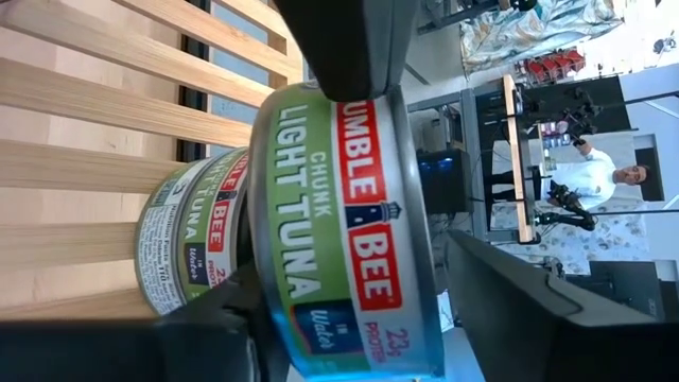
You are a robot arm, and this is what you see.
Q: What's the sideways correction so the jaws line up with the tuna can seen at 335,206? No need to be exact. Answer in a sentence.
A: The horizontal offset in the image from the tool tip to the tuna can seen at 335,206 is 1 cm to the left.
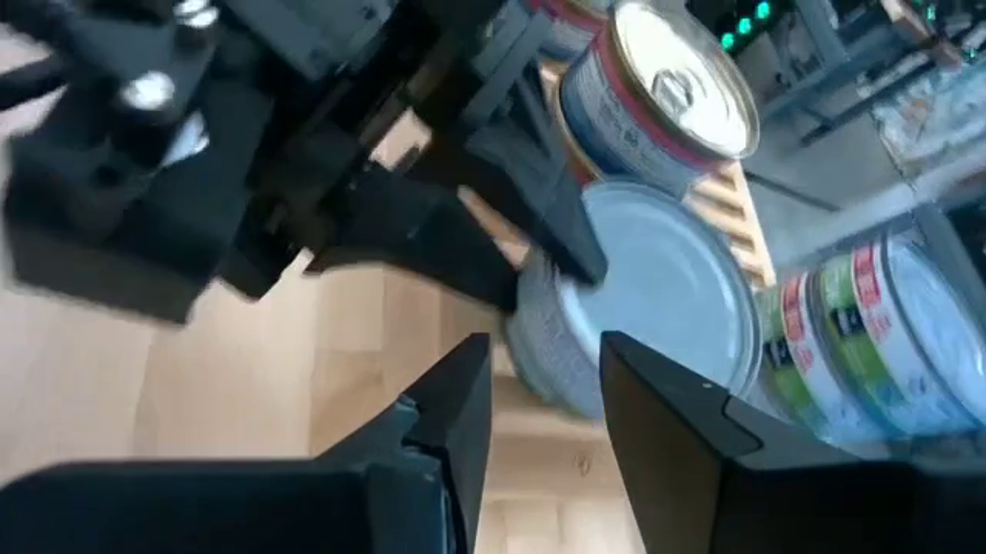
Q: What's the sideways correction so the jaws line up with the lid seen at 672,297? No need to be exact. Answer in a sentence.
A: The horizontal offset in the image from the tool tip to the lid seen at 672,297 is 5 cm to the right.
